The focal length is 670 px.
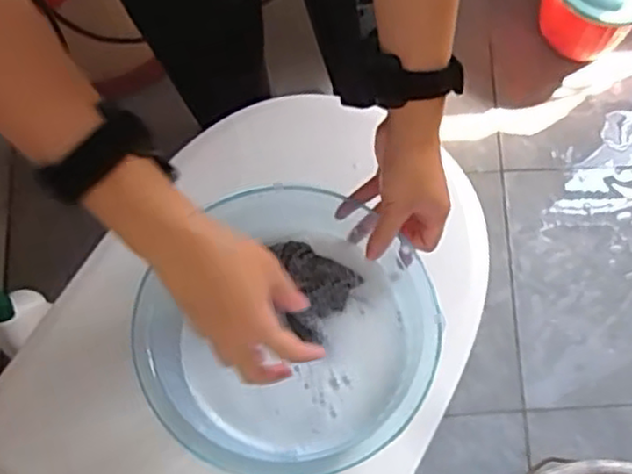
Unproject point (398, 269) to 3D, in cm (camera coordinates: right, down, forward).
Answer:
(7.5, 3.1, 60.5)

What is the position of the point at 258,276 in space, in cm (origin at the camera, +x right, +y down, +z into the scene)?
(-3.5, 2.7, 43.5)

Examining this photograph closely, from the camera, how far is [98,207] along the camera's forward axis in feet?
1.31

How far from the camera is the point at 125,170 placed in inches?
15.41

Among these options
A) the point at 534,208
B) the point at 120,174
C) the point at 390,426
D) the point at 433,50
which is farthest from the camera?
the point at 534,208

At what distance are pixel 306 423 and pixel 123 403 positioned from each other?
0.16 m

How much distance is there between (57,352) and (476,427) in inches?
24.88

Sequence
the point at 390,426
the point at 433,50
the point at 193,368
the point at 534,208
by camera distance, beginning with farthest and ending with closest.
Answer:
1. the point at 534,208
2. the point at 193,368
3. the point at 390,426
4. the point at 433,50

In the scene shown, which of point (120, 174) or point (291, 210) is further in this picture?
point (291, 210)

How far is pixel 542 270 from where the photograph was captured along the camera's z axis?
1.08 metres

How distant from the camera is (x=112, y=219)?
40.3 centimetres

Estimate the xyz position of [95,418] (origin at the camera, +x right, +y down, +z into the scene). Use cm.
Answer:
(-18.8, 15.9, 58.8)

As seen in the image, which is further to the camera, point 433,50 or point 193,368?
point 193,368

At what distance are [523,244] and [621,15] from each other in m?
0.37

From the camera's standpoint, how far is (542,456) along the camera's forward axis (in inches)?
38.32

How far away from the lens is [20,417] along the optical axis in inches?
23.41

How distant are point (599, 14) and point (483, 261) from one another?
1.994 feet

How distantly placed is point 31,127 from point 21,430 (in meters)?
0.32

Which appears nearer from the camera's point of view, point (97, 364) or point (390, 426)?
point (390, 426)

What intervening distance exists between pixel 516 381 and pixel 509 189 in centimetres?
32.5

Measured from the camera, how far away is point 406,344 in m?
0.56

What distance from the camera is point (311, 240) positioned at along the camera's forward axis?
592 mm

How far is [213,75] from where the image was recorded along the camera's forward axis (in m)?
0.81
